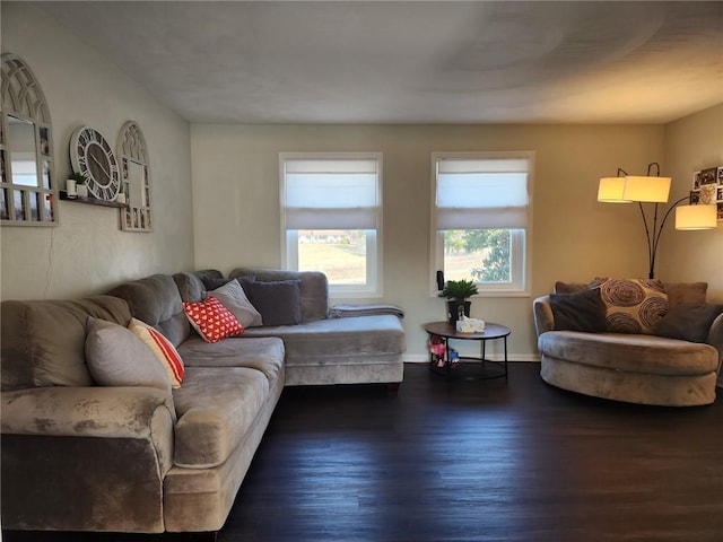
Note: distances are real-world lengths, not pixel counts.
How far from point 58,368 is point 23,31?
61.5 inches

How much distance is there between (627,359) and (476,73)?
91.0 inches

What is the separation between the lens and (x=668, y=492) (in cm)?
209

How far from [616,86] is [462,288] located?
6.39 ft

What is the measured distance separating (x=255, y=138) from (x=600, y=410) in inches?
147

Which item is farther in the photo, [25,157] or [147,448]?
[25,157]

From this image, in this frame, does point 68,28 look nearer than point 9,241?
No

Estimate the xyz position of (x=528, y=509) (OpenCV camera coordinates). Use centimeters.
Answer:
(76, 109, 196)

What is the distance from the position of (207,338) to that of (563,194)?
3.56 m

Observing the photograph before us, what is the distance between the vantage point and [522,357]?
4301 millimetres

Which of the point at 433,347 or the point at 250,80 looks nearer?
the point at 250,80

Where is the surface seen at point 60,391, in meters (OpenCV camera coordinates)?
(-1.18, 0.47, 1.68)

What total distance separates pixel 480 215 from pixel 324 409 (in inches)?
94.0

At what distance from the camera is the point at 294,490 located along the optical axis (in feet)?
6.93

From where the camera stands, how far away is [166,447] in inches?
66.2

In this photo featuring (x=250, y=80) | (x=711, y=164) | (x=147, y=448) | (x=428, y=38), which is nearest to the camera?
(x=147, y=448)

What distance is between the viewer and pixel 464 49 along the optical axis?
2492 mm

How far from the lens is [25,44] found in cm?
199

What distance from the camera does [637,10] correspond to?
2.11 metres

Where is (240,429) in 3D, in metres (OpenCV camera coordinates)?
(-0.54, 0.70, 1.89)

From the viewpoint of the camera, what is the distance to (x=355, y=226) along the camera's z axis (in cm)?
420

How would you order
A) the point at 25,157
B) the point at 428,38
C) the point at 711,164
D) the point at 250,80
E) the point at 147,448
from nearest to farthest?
the point at 147,448 < the point at 25,157 < the point at 428,38 < the point at 250,80 < the point at 711,164

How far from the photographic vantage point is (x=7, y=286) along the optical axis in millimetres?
1879
